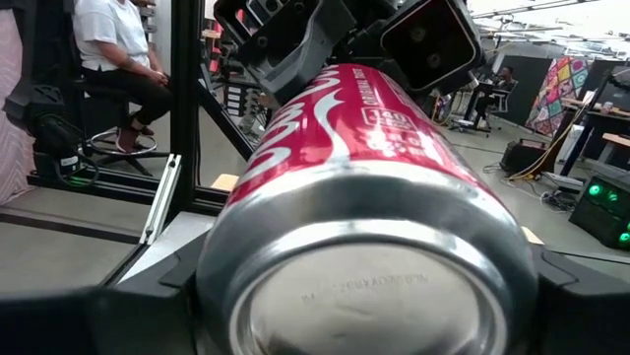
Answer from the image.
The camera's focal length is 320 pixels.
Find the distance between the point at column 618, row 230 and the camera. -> Somewhere near 251.8cm.
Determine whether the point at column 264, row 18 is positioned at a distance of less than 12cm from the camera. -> no
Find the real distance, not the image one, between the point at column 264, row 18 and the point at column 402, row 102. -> I'd say 12.0cm.
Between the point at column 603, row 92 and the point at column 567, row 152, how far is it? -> My estimate is 63.8cm.
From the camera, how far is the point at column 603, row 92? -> Maybe 300.6cm.
